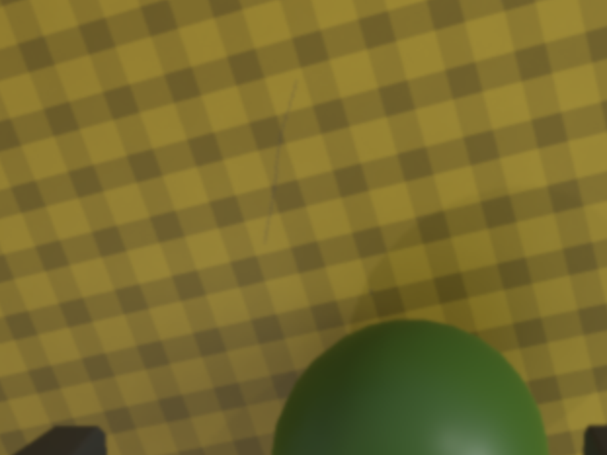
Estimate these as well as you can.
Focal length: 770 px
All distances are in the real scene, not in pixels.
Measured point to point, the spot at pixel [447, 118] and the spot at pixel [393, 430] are 3.1 inches apart.
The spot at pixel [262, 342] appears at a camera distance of 8.9 inches.
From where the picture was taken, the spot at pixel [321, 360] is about 7.2 inches away.
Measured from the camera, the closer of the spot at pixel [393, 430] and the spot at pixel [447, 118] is the spot at pixel [393, 430].
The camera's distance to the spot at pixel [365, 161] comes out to 7.9 inches.
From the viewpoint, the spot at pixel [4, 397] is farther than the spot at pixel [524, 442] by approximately 3.4 inches.
